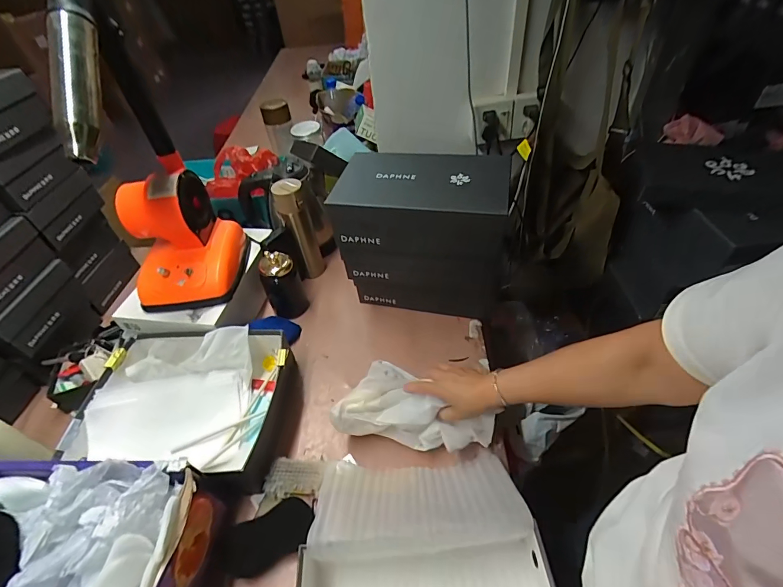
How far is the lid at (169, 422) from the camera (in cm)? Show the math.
Edges: (71, 422), (292, 421)
True size: about 38.1 cm
Apparent size = sqrt((292 - 71)^2 + (422 - 421)^2) = 221 px
Focal length: about 390 px
Distance = focal length * true size / apparent size = 390 * 38.1 / 221 = 67.2 cm
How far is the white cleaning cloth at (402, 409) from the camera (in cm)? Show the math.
Edges: (332, 406), (491, 442)
True size: about 27.2 cm
Apparent size = sqrt((491 - 332)^2 + (442 - 406)^2) = 163 px
Distance = focal length * true size / apparent size = 390 * 27.2 / 163 = 65.1 cm
